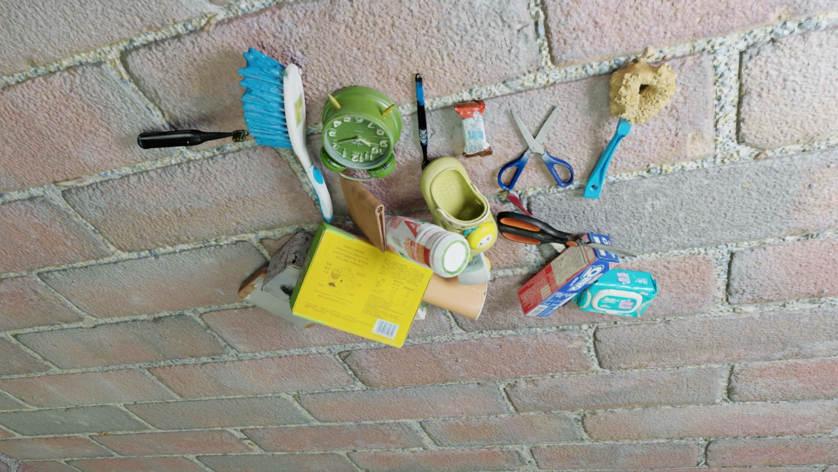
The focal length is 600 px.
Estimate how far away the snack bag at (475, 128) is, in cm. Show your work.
Edge pixels: (469, 101), (477, 155)
Physical size across the view ≈ 7.9 cm
Apparent size = √((477 − 469)² + (155 − 101)²) = 55 px
Distance = focal length × physical size / apparent size = 600 × 7.9 / 55 = 86.2 cm
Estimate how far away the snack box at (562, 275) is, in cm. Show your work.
Edge pixels: (522, 308), (611, 241)
Physical size across the view ≈ 19.6 cm
Apparent size = √((611 − 522)² + (308 − 241)²) = 111 px
Distance = focal length × physical size / apparent size = 600 × 19.6 / 111 = 105.9 cm
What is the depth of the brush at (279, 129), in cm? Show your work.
Edge pixels: (289, 64), (328, 221)
Physical size across the view ≈ 24.0 cm
Apparent size = √((328 − 289)² + (221 − 64)²) = 162 px
Distance = focal length × physical size / apparent size = 600 × 24.0 / 162 = 88.9 cm
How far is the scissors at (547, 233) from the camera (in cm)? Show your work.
Edge pixels: (496, 222), (635, 256)
Physical size across the view ≈ 23.2 cm
Apparent size = √((635 − 496)² + (256 − 222)²) = 143 px
Distance = focal length × physical size / apparent size = 600 × 23.2 / 143 = 97.3 cm
